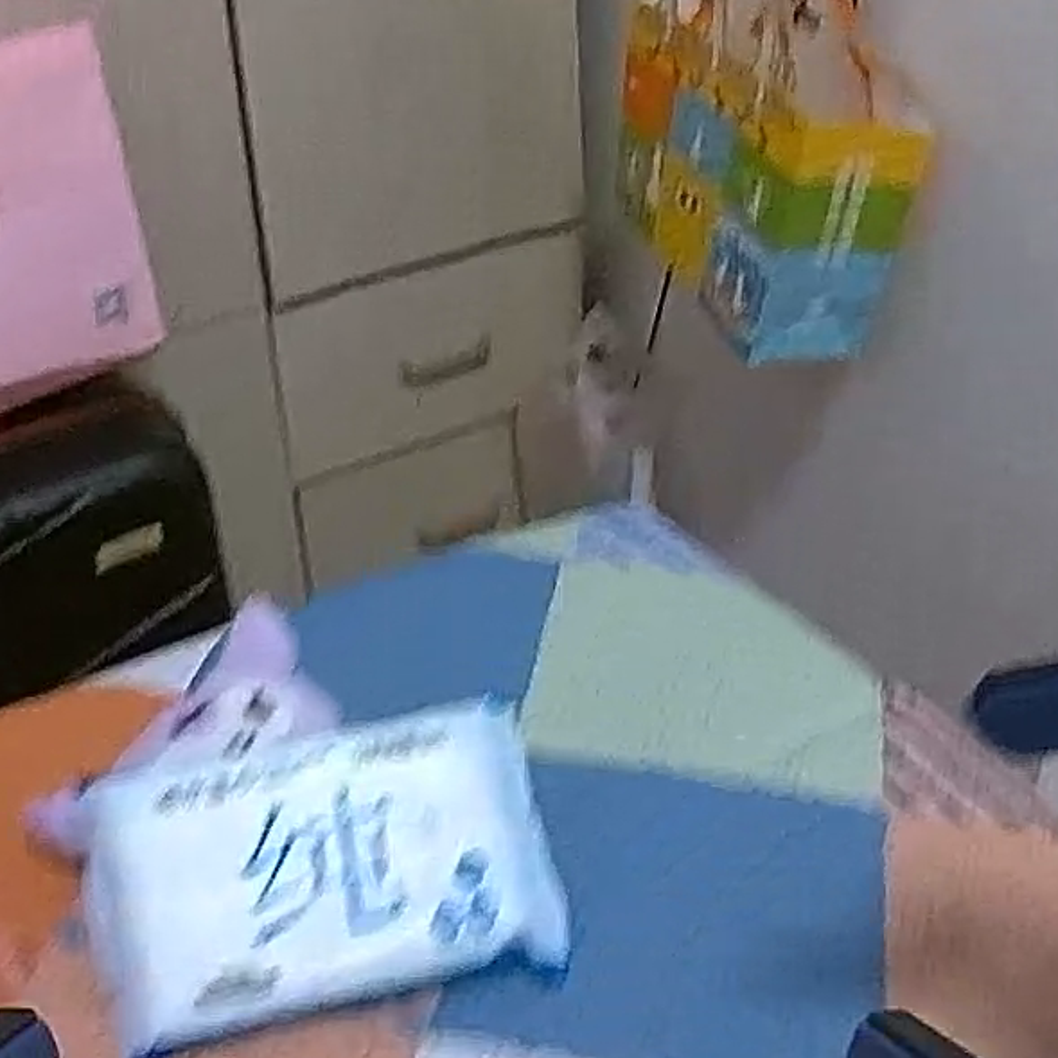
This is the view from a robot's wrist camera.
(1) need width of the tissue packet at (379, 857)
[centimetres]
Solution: 7.5 centimetres.
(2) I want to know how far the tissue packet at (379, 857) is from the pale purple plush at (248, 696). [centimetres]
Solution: 8.3 centimetres.
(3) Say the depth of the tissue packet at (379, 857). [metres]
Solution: 0.359 metres.
